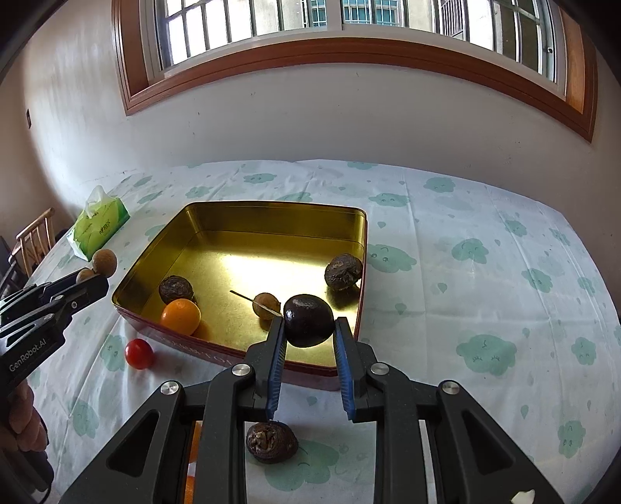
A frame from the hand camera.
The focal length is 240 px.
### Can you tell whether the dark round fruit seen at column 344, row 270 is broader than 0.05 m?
no

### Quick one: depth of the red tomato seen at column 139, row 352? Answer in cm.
Estimated at 16.8 cm.

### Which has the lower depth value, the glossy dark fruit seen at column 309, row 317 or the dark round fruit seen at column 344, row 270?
I'd say the glossy dark fruit.

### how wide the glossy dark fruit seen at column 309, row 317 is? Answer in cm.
My estimate is 2.4 cm.

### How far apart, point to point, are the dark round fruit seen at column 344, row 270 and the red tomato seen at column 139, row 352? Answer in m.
Close to 0.208 m.

